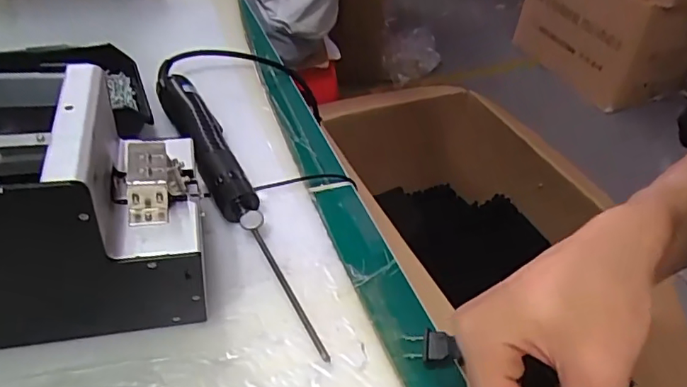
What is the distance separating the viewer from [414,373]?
38.2 centimetres

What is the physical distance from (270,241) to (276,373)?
0.125 metres

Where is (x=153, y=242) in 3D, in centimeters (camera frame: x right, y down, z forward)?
(-12.2, 3.1, 34.8)

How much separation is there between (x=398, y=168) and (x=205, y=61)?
812 mm

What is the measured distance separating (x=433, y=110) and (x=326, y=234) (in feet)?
2.826

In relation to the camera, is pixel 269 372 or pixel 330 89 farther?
pixel 330 89

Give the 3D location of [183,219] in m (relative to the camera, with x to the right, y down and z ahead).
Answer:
(-0.108, 0.017, 0.367)

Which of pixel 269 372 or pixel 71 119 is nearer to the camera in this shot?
pixel 71 119

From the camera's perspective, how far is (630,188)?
209.8cm

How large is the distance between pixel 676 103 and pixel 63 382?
89.76 inches

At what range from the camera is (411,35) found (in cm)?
228.9

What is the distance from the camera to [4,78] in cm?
35.9

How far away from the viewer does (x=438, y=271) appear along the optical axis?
4.678 ft

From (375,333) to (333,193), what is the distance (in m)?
0.165

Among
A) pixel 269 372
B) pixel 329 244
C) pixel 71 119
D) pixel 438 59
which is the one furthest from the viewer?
pixel 438 59

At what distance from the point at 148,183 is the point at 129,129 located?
154 mm

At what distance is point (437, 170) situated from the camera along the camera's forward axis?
1414 millimetres

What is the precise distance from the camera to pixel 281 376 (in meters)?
0.368

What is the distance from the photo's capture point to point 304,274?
440 mm

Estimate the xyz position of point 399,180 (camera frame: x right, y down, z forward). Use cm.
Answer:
(14.5, -3.4, 142.3)

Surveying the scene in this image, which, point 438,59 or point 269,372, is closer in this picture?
point 269,372

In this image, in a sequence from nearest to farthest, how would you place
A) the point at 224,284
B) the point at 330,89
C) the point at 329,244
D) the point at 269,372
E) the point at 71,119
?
1. the point at 71,119
2. the point at 269,372
3. the point at 224,284
4. the point at 329,244
5. the point at 330,89

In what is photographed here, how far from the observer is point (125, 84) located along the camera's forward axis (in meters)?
0.538
